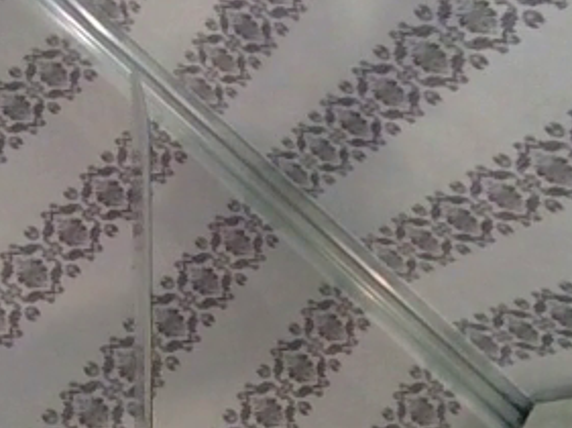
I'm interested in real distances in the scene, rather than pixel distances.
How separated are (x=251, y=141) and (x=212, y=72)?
0.300ft

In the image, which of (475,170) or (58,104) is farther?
(58,104)

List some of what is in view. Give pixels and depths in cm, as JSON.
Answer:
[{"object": "patterned walls", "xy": [469, 5], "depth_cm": 61.7}]

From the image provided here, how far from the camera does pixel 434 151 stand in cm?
74.2

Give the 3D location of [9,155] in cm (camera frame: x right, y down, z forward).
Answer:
(-28.3, -5.9, 78.9)

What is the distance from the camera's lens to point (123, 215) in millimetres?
823

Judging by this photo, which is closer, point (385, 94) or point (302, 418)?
point (385, 94)

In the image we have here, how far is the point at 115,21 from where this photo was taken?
0.861 m

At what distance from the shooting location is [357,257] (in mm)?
899

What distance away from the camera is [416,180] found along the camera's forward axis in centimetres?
78.1

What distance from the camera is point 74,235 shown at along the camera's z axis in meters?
0.793

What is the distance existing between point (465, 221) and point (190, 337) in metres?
0.288

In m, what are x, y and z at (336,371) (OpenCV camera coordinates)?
(0.051, 0.166, 0.872)

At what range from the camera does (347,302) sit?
2.962 ft

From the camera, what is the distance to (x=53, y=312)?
76.0 centimetres

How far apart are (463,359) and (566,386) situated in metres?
0.104

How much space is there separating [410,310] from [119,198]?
0.338 metres

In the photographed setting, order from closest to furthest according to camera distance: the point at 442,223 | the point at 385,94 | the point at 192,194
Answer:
the point at 385,94
the point at 442,223
the point at 192,194
